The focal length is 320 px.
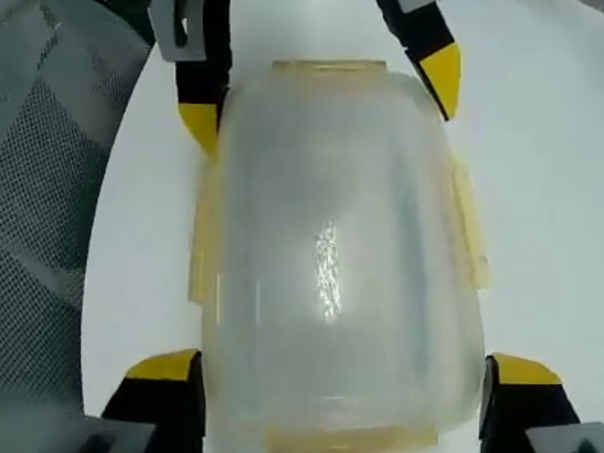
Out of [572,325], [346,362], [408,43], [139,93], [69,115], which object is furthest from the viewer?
[139,93]

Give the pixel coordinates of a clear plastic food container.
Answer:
[337, 253]

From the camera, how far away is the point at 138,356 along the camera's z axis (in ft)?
0.585

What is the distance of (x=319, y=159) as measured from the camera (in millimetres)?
154

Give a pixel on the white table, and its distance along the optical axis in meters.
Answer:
[598, 162], 0.211 meters

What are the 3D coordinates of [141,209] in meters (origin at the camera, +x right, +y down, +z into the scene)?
(-0.117, -0.010, 0.212)

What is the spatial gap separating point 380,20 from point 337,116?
20.3cm

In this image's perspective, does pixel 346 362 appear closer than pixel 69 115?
Yes

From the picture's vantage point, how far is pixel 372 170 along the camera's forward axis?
15.2 cm

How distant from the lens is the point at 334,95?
0.161 m

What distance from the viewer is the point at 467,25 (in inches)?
10.87

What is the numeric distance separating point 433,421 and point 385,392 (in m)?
0.028

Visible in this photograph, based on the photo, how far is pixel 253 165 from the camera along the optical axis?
0.152 metres

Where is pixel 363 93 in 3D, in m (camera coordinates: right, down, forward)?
(0.032, -0.071, 0.160)

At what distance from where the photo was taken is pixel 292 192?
0.151 meters

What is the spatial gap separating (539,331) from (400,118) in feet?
0.569

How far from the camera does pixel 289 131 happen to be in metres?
0.156

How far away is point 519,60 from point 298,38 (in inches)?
9.54

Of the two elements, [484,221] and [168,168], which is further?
[168,168]
